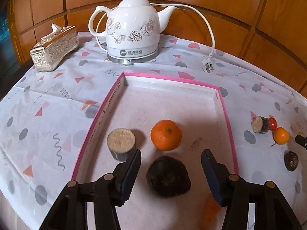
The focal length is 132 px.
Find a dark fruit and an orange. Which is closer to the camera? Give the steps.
Dark fruit: pixel (168, 178), depth: about 12.5 cm
Orange: pixel (166, 135), depth: about 15.1 cm
Compare the depths: 12.5 < 15.1
Answer: dark fruit
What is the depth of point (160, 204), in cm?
12.7
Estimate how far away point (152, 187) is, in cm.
12.3
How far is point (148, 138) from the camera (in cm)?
18.0
